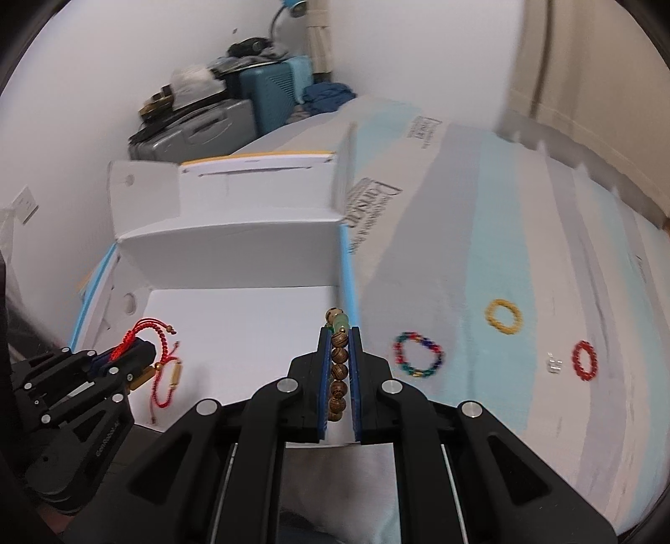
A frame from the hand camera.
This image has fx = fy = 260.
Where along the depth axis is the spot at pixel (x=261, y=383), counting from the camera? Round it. approx. 11 in
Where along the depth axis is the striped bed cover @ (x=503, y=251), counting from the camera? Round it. approx. 18 in
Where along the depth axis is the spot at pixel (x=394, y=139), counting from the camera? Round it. approx. 31 in
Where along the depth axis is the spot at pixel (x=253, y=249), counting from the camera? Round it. approx. 12 in
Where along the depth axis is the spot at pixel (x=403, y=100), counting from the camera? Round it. approx. 39 in
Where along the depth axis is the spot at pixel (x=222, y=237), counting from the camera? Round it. approx. 12 in
